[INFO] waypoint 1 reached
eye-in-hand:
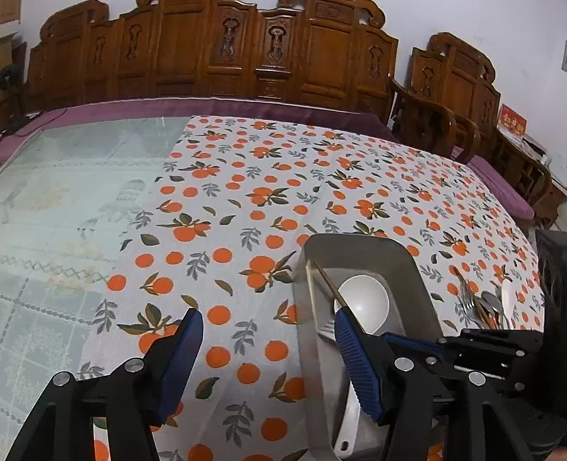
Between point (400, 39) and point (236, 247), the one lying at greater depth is point (400, 39).
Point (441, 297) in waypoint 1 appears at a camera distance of 293 mm.
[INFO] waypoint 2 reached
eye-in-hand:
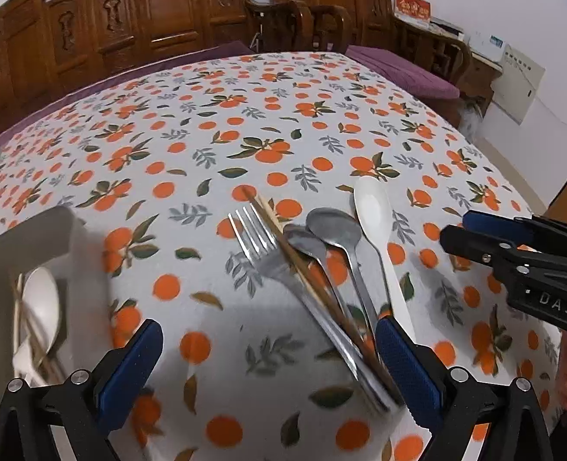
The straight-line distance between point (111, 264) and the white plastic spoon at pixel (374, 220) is 220 mm.
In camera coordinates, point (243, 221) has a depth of 213 mm.
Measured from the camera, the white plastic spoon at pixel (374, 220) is 215 mm away.
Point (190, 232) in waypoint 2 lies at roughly 203 mm from the camera.
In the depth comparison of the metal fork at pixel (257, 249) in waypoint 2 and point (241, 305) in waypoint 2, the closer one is point (241, 305) in waypoint 2.
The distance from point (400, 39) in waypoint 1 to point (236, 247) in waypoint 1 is 1414 mm.
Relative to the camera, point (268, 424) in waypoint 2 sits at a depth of 123 mm.
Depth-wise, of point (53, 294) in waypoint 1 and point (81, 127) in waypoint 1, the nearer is point (53, 294) in waypoint 1.
